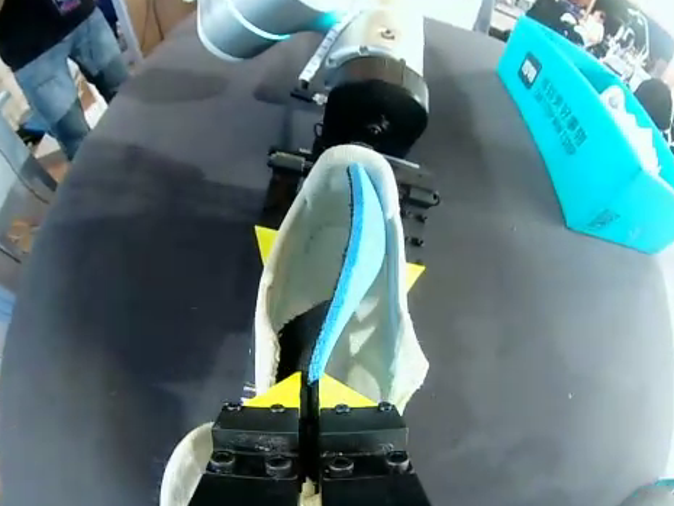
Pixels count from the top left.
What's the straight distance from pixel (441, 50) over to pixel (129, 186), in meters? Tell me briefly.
The distance of pixel (441, 50) from pixel (129, 186) is about 0.565 m.

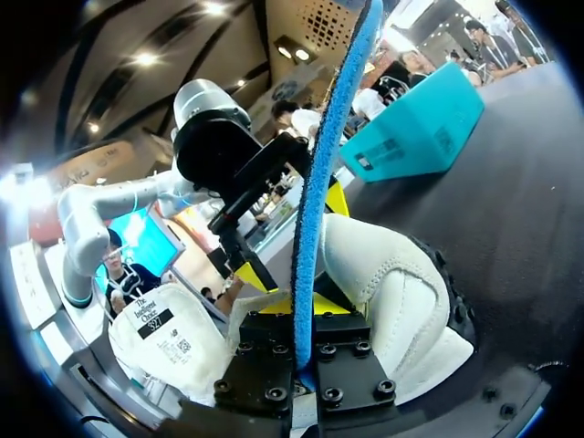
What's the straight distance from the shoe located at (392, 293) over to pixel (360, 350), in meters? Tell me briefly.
The distance of the shoe located at (392, 293) from pixel (360, 350) is about 0.030 m.

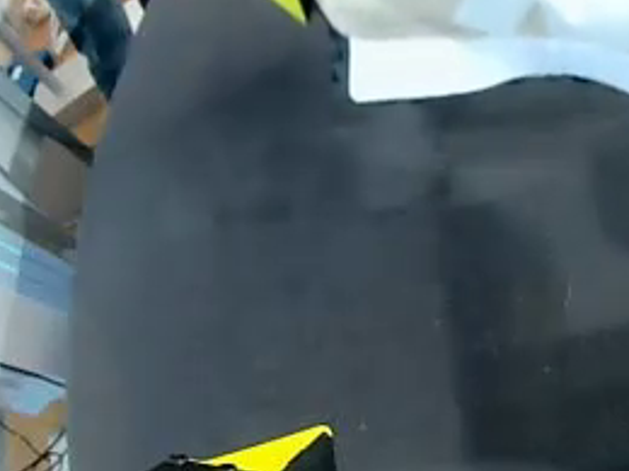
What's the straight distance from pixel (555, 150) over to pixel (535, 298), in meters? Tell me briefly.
The distance of pixel (555, 150) from pixel (535, 298) is about 0.089 m.

